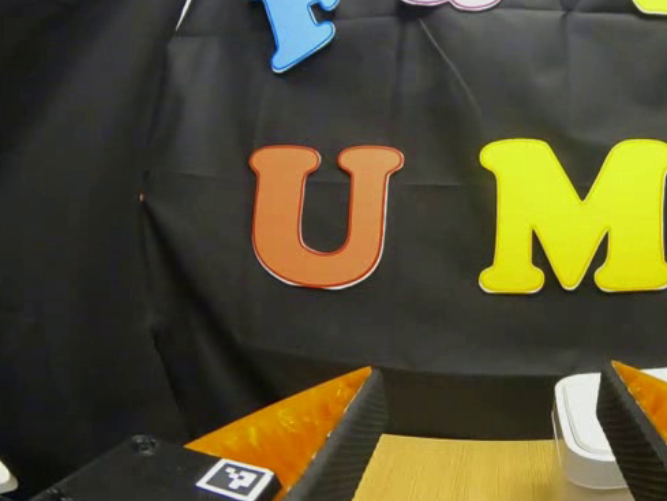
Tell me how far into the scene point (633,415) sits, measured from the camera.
Roughly 0.091 m.

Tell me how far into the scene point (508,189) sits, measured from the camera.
Roughly 0.648 m.

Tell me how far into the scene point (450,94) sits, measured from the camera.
Roughly 0.679 m.

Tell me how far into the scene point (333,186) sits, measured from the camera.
Roughly 0.765 m.

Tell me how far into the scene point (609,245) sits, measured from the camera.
Roughly 0.595 m.

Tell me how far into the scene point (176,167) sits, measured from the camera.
Roughly 0.838 m.

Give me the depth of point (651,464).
Roughly 0.073 m.

